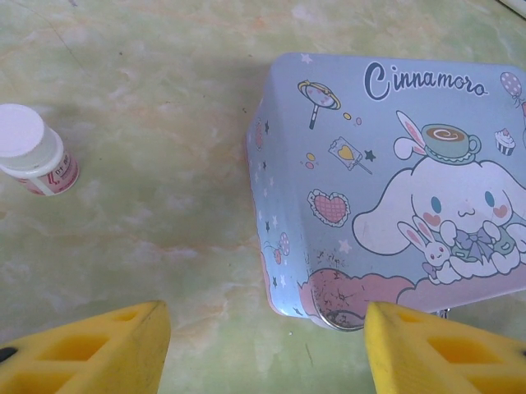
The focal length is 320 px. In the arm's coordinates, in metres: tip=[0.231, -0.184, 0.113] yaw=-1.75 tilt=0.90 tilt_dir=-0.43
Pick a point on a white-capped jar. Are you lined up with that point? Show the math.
White-capped jar: pixel (33, 151)
Going straight down, the gripper lands at: (215, 305)
Error right in the picture ≈ -0.091 m
Error up in the picture ≈ 0.059 m
Picture right, in the arm's axes = (cos(yaw), sin(yaw)) = (cos(-1.75), sin(-1.75)) = (-0.178, -0.984)
Picture up, in the arm's axes = (-sin(yaw), cos(yaw)) = (0.984, -0.178)
Move = error right × picture right + error up × picture up = -0.091 × (-0.178, -0.984) + 0.059 × (0.984, -0.178) = (0.074, 0.079) m
New position = tip + move = (0.231, -0.184) + (0.074, 0.079) = (0.305, -0.105) m
Distance to move = √(0.074² + 0.079²) = 0.108 m
Lined up (within 0.02 m)? 0.108 ≥ 0.02, so no
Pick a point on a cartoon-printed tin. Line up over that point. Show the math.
Cartoon-printed tin: pixel (386, 189)
Going straight down, the gripper lands at: (215, 305)
Error right in the picture ≈ 0.064 m
Error up in the picture ≈ 0.050 m
Picture right, in the arm's axes = (cos(yaw), sin(yaw)) = (cos(-1.75), sin(-1.75)) = (-0.178, -0.984)
Picture up, in the arm's axes = (-sin(yaw), cos(yaw)) = (0.984, -0.178)
Move = error right × picture right + error up × picture up = 0.064 × (-0.178, -0.984) + 0.050 × (0.984, -0.178) = (0.038, -0.072) m
New position = tip + move = (0.231, -0.184) + (0.038, -0.072) = (0.269, -0.256) m
Distance to move = √(0.038² + (-0.072)²) = 0.081 m
Lined up already (within 0.02 m)? 0.081 ≥ 0.02, so no
